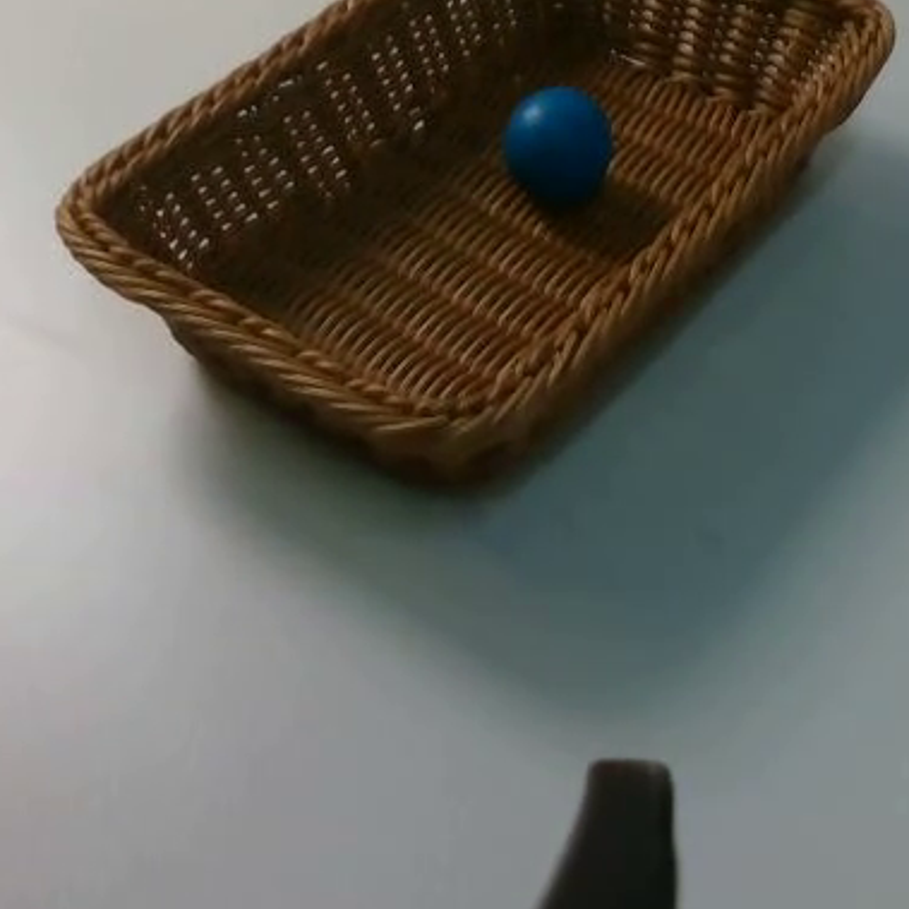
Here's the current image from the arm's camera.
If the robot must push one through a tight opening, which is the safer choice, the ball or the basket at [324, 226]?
the ball

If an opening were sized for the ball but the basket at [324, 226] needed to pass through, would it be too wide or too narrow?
too narrow

